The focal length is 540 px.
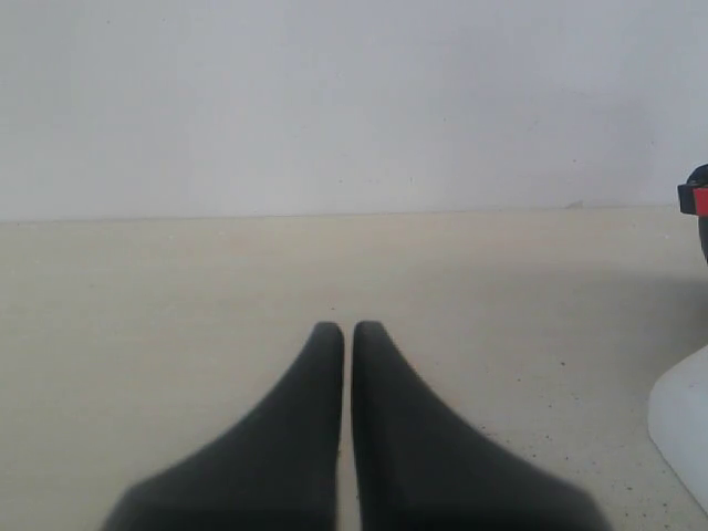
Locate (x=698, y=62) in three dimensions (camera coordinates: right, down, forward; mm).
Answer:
(398, -205, 631)

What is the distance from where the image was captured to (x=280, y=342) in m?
0.466

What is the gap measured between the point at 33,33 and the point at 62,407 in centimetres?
39.9

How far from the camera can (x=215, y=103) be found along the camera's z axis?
0.621 meters

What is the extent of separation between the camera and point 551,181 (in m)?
0.700

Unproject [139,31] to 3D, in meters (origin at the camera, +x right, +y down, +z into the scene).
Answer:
(-0.223, -0.220, 0.579)

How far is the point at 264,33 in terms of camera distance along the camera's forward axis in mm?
588

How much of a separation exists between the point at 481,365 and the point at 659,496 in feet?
0.475

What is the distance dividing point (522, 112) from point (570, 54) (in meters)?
0.078

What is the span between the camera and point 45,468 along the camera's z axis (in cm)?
35.1

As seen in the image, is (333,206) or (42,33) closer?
(42,33)

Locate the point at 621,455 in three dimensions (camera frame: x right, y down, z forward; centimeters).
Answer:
(17.7, 14.1, 36.1)

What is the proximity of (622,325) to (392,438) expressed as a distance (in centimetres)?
48.4

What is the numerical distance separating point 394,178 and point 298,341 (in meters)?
0.288

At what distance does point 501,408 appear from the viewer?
1.305 feet

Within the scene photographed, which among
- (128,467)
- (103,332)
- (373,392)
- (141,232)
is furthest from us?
(141,232)

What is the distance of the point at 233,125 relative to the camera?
636 mm

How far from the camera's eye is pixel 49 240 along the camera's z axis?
638 mm

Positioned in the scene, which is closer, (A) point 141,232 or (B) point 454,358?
(B) point 454,358

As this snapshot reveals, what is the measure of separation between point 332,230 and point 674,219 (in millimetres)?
430

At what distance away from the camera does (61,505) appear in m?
0.327

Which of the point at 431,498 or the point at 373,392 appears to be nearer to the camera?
the point at 431,498

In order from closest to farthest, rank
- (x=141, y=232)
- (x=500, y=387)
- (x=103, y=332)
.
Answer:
(x=500, y=387)
(x=103, y=332)
(x=141, y=232)
